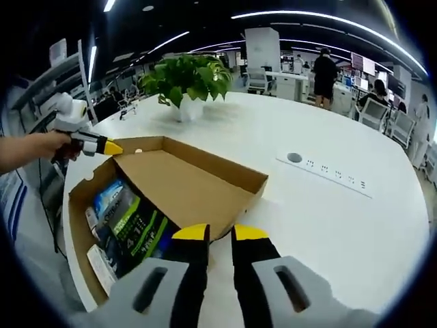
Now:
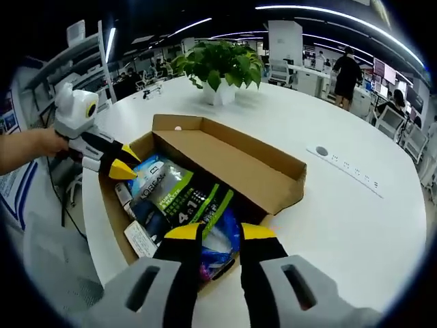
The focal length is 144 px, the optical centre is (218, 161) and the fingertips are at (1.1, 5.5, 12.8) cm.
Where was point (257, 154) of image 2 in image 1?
[215, 171]
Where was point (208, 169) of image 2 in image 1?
[154, 195]
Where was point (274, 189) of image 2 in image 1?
[227, 207]
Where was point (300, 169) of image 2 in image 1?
[260, 181]
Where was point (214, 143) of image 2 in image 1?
[174, 162]
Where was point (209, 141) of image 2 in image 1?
[170, 160]
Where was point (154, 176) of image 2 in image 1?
[114, 201]
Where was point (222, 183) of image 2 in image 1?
[158, 211]
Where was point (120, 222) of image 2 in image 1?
[85, 245]
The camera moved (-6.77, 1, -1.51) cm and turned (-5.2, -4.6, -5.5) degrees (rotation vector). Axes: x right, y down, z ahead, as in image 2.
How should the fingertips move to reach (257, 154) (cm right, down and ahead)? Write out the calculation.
Same point in image 1: (215, 171)
Lens distortion: small
Corrected for the turn = (215, 171) rotated by (5.2, 4.6, 5.5) degrees = (226, 158)
Parallax in x = 226 - 257 = -31 px
Pixels from centre = 226 - 218 = 8 px
Depth = (focal length * move right - pixels from centre * move ahead) / parallax = (144 * (-6.77) - 8 * (-1.51)) / (-31) = (-974.88 - (-12.08)) / (-31) = -962.8 / (-31) = 31.1 cm
Right of the camera: about 8.6 cm
Down from the camera: about -1.5 cm
Offset = (right, down, depth) - fingertips = (8.6, -1.5, 31.1) - (1.1, 5.5, 12.8) = (7.5, -7.0, 18.3) cm
Between the fingers? no
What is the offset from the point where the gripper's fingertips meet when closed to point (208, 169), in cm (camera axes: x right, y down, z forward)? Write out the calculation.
Same point in image 1: (154, 195)
Lens distortion: too large to triangulate
Depth by eye: about 19.5 cm
Right of the camera = (x - centre x) * depth / focal length = (208 - 218) * 19.5 / 144 = -1.4 cm
Down from the camera = (y - centre y) * depth / focal length = (169 - 161) * 19.5 / 144 = 1.1 cm
Offset = (right, down, depth) - fingertips = (-1.4, 1.1, 19.5) - (1.1, 5.5, 12.8) = (-2.5, -4.4, 6.7) cm
Between the fingers? no
